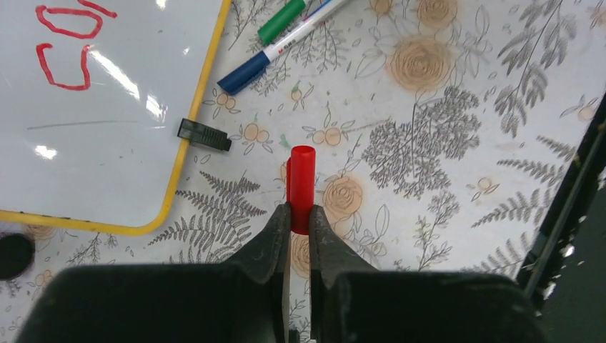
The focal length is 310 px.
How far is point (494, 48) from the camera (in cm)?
20.1
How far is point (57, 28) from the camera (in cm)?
16.9
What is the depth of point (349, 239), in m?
0.205
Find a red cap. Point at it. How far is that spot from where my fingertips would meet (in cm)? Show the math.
Where the fingertips would meet: at (300, 213), depth ≈ 14.9 cm
Red cap: at (302, 179), depth ≈ 13.4 cm
Forward = object depth - fingertip depth = 13.4 - 14.9 = -1.5 cm
Right of the fingertips ≈ 0.1 cm
Down from the fingertips ≈ -1.7 cm
Total distance = sqrt(forward^2 + right^2 + down^2) = sqrt((-1.5)^2 + 0.1^2 + (-1.7)^2) = 2.3 cm
